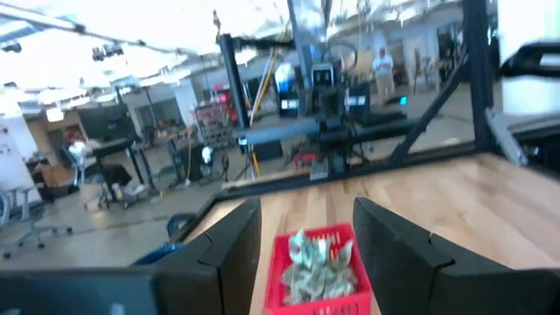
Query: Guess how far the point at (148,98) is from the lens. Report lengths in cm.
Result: Roughly 335.9 centimeters.
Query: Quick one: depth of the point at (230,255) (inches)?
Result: Looks like 2.5 inches.
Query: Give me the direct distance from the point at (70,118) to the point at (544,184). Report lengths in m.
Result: Somewhere around 4.280 meters.
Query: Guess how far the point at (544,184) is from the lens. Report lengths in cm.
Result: I'd say 37.4 centimeters.
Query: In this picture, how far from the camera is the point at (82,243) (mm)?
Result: 2392 millimeters.
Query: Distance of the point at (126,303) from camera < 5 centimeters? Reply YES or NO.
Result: YES
